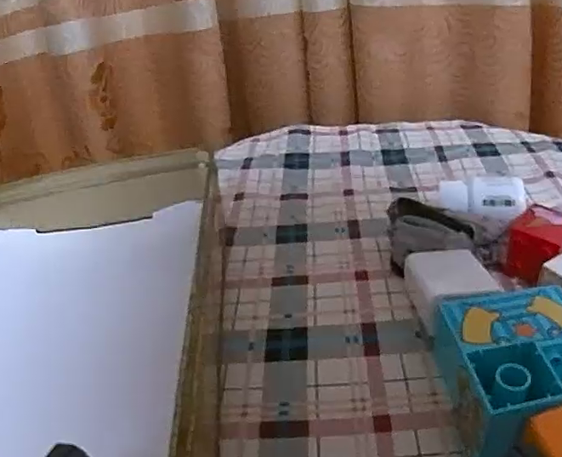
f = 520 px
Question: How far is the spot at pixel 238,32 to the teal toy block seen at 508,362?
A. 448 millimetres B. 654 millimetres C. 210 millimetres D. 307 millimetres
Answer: A

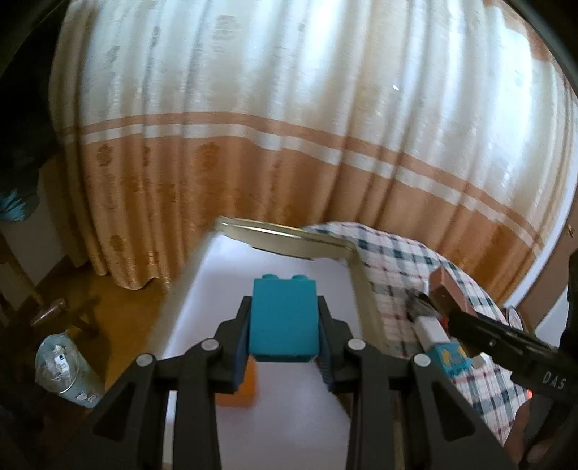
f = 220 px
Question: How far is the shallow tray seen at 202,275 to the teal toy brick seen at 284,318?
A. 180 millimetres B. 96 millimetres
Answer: A

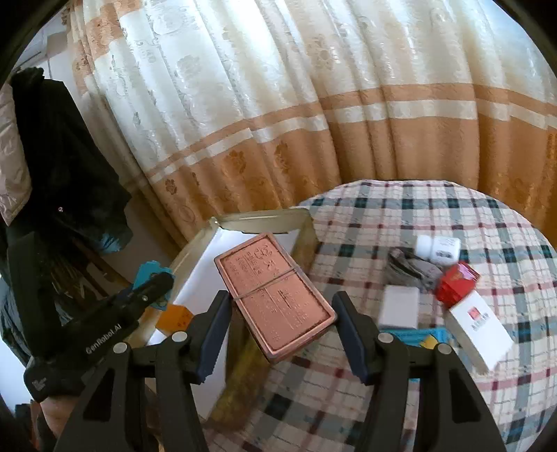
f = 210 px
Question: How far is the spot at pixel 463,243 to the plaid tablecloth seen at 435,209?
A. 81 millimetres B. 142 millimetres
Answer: A

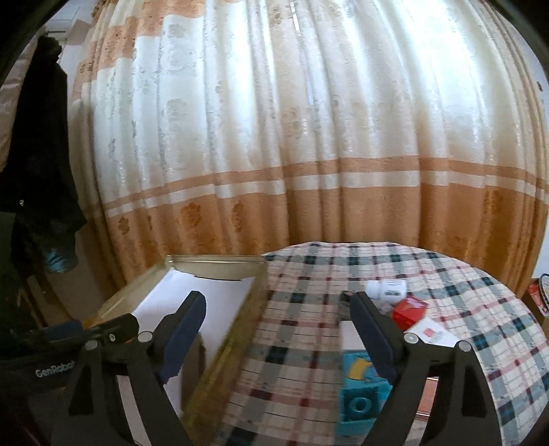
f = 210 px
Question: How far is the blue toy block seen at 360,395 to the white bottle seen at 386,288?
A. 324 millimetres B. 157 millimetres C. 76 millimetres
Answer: B

